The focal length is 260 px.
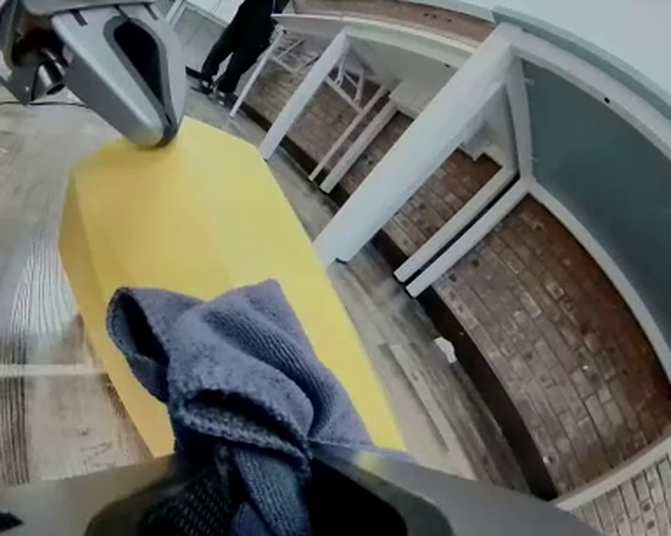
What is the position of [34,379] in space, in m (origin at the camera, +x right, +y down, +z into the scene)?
(-0.251, 0.085, 0.120)

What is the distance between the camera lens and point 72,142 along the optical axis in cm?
37.0

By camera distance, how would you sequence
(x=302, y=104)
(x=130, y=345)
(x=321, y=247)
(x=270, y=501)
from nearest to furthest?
(x=270, y=501)
(x=130, y=345)
(x=321, y=247)
(x=302, y=104)

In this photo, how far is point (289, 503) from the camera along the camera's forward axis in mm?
66

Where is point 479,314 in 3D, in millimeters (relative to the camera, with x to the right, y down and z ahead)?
(622, 180, 1105)

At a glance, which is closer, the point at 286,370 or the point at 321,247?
the point at 286,370

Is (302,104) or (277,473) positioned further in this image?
(302,104)

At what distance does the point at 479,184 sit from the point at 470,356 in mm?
754

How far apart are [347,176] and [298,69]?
1.007 metres

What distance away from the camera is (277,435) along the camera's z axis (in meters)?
0.077

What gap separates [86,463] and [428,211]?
143.3 cm

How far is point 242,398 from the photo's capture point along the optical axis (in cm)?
7.5

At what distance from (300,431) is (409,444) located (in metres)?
0.478

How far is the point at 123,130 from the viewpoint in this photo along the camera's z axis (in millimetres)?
124

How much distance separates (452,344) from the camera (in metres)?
1.136

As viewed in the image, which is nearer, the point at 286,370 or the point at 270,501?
the point at 270,501

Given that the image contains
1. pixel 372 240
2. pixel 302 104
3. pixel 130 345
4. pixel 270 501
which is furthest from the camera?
pixel 372 240

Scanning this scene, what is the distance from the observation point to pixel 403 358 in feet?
2.288

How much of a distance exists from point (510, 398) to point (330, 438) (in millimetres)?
1209

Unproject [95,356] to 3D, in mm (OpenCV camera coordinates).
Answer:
(-228, 79, 179)

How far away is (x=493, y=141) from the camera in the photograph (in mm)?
1049

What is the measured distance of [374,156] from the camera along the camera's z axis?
5.061 feet

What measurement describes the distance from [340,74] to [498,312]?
1319 mm
